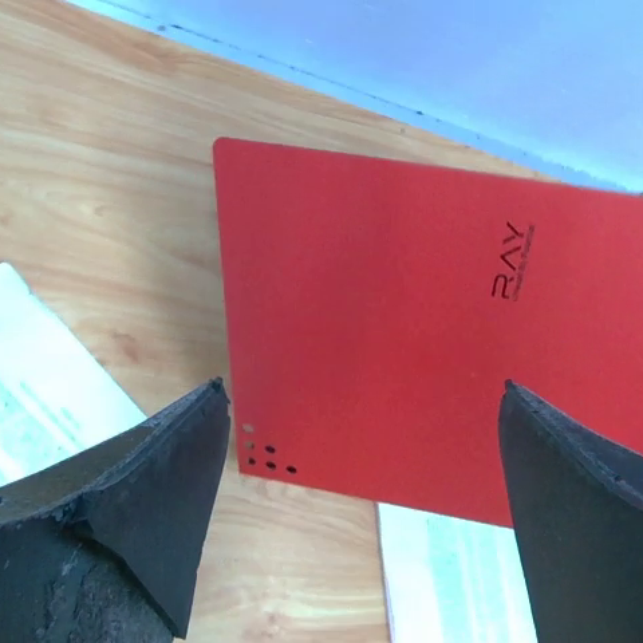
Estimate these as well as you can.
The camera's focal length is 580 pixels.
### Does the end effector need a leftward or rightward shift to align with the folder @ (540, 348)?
I'd say right.

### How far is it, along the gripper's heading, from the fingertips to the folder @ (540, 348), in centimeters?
Estimated 9 cm.

